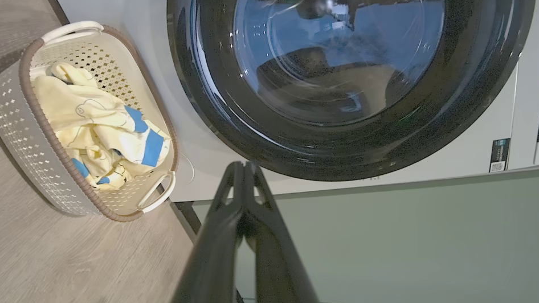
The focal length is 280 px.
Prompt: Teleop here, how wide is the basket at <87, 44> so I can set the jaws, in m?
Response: 0.250

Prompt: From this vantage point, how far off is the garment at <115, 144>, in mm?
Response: 432

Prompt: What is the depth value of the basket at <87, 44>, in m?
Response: 0.475

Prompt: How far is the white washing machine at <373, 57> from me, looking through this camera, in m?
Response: 0.429

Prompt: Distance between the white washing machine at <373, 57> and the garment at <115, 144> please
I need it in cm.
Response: 42.4

